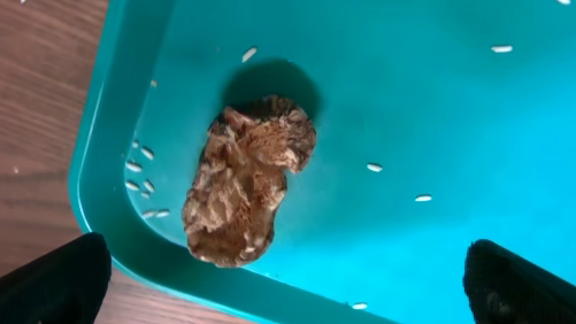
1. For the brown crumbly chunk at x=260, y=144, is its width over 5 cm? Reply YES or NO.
NO
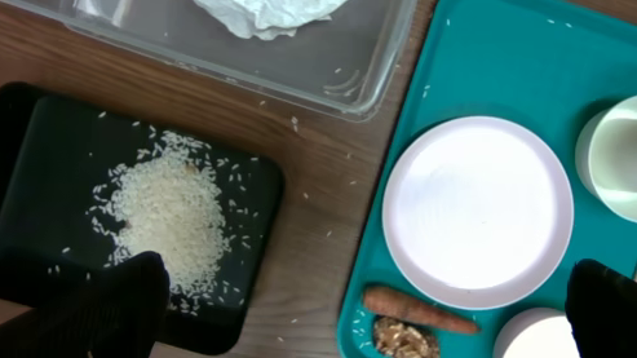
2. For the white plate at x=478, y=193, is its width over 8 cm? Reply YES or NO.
YES
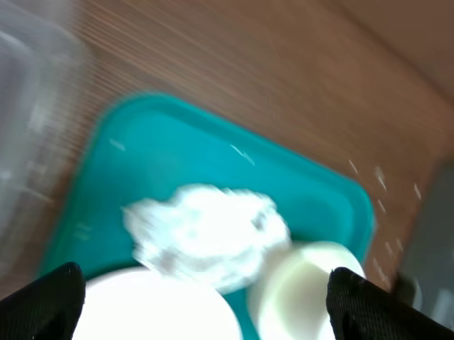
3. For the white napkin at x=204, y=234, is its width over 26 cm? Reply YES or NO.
NO
